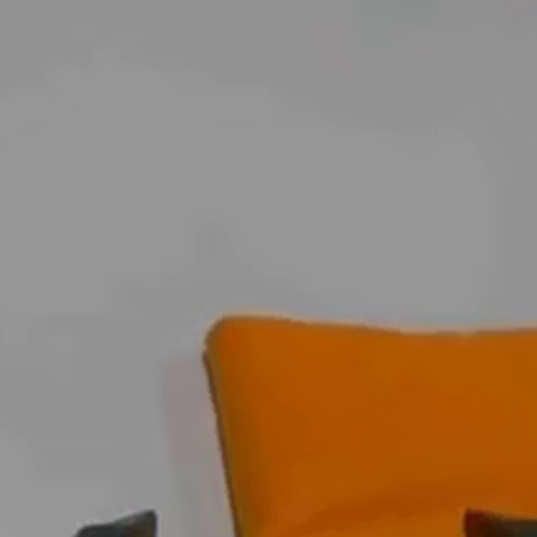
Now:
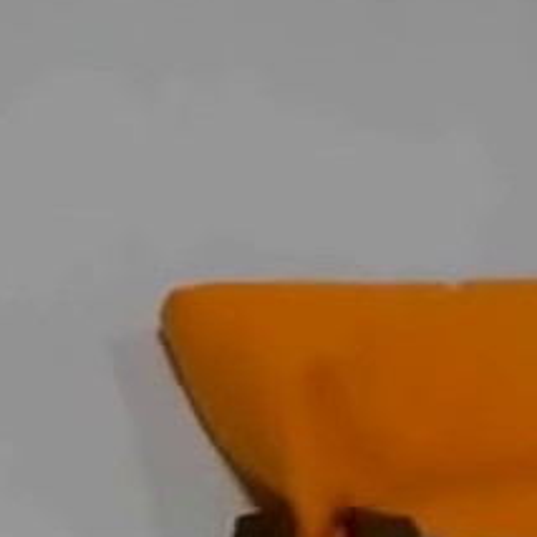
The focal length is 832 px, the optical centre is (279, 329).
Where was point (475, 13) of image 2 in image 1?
[491, 60]
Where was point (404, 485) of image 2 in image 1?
[423, 528]
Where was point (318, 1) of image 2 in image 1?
[342, 52]
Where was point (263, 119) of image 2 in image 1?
[292, 173]
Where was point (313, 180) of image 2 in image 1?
[339, 232]
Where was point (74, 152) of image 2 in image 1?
[119, 210]
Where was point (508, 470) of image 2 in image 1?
[517, 514]
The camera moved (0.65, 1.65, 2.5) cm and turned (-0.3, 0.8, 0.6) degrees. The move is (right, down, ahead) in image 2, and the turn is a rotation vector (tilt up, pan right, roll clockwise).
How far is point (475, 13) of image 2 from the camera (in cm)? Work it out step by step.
In image 1: (491, 60)
Lens distortion: small
Corrected for the turn = (491, 60) rotated by (0.3, -0.8, -0.6) degrees = (476, 54)
Disparity in y = 54 - 13 = 41 px
Pixels from centre = 54 - 329 = -275 px
Depth = (focal length * move down - pixels from centre * move ahead) / disparity = (832 * 1.65 - (-275) * 2.5) / 41 = (1372.8 - (-687.5)) / 41 = 2060.3 / 41 = 50.3 cm
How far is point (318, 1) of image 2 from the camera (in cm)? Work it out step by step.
In image 1: (342, 52)
Lens distortion: small
Corrected for the turn = (342, 52) rotated by (0.3, -0.8, -0.6) degrees = (328, 47)
Disparity in y = 47 - 1 = 46 px
Pixels from centre = 47 - 329 = -282 px
Depth = (focal length * move down - pixels from centre * move ahead) / disparity = (832 * 1.65 - (-282) * 2.5) / 46 = (1372.8 - (-705)) / 46 = 2077.8 / 46 = 45.2 cm
